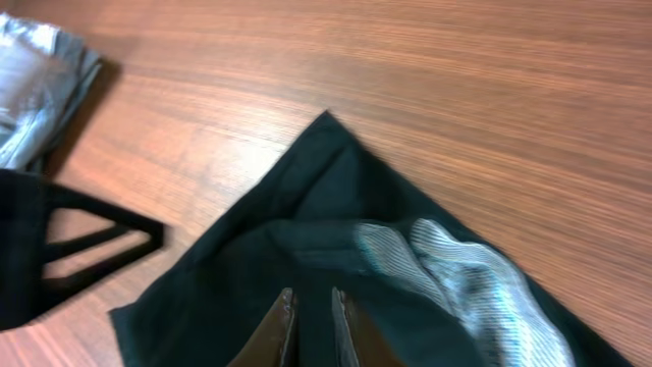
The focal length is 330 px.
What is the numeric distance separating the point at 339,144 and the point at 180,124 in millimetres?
178

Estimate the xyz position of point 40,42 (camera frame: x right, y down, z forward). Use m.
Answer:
(-0.312, -0.154, 0.361)

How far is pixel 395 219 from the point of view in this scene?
8.82 inches

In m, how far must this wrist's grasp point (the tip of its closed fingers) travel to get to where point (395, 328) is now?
0.128

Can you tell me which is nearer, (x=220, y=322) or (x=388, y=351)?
(x=388, y=351)

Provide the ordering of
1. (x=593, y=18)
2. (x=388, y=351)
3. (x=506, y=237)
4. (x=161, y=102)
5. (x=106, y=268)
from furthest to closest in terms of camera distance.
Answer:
1. (x=161, y=102)
2. (x=593, y=18)
3. (x=506, y=237)
4. (x=106, y=268)
5. (x=388, y=351)

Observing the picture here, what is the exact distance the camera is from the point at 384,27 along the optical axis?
289mm

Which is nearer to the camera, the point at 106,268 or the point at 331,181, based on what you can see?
the point at 106,268

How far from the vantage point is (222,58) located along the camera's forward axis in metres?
0.351

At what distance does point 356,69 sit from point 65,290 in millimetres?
247

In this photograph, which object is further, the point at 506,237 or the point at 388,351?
the point at 506,237

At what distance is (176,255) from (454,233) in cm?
22.2

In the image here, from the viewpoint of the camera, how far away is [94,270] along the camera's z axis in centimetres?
17.0

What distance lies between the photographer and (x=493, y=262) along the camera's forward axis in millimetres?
193

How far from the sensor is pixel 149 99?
370 mm

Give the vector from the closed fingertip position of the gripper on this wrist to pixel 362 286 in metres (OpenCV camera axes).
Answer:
(0.026, 0.034, 0.124)

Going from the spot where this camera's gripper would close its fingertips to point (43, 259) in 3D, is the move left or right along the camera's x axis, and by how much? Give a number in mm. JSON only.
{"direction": "left", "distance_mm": 125}

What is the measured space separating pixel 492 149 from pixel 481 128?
0.017 metres

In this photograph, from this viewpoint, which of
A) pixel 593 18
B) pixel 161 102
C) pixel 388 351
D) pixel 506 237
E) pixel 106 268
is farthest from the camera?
pixel 161 102

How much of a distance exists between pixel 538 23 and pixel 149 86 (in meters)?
0.384

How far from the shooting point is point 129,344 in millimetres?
260

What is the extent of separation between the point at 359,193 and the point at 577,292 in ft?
0.453

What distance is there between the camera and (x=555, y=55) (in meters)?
0.228

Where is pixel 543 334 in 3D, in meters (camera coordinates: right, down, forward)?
(0.117, 0.081, 0.173)

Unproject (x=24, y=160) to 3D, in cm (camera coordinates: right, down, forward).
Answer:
(-33.3, -2.4, 36.6)

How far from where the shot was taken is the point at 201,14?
392mm

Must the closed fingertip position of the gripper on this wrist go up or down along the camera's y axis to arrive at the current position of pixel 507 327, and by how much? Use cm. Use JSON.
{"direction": "down", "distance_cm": 4.6}
